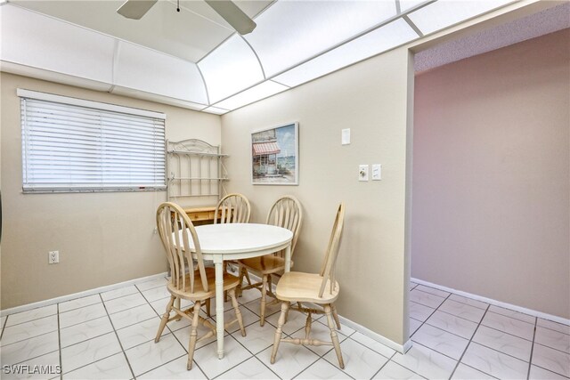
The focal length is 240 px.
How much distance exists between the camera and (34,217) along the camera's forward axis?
226 cm

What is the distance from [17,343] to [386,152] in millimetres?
3003

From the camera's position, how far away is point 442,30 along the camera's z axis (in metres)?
1.50

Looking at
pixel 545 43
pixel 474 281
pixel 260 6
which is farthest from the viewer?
pixel 474 281

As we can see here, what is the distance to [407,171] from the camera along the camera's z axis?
1.67 m

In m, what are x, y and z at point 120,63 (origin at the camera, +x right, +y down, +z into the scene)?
(-1.54, -1.18, 2.28)

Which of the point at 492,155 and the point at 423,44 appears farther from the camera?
the point at 492,155

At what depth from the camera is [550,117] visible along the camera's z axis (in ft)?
6.63

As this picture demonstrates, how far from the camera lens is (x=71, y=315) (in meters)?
2.15

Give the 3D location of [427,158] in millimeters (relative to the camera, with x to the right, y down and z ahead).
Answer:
(1615, -354, 2771)

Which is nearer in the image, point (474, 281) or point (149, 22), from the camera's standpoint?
point (149, 22)

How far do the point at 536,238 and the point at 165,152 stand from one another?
3.86 meters

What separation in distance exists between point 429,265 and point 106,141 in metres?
3.82

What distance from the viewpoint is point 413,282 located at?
2883mm

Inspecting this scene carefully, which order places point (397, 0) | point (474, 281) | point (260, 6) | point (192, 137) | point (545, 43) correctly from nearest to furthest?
1. point (397, 0)
2. point (260, 6)
3. point (545, 43)
4. point (474, 281)
5. point (192, 137)

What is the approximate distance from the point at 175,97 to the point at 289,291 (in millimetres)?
2439

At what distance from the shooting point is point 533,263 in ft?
6.97

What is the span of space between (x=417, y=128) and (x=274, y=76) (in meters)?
1.75

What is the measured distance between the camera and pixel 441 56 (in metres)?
2.39

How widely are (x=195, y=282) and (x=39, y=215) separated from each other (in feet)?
5.80

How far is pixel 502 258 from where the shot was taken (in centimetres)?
227

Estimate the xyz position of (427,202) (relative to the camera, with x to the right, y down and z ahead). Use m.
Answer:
(1.62, 0.14, 2.79)

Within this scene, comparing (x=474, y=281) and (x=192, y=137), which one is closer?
(x=474, y=281)
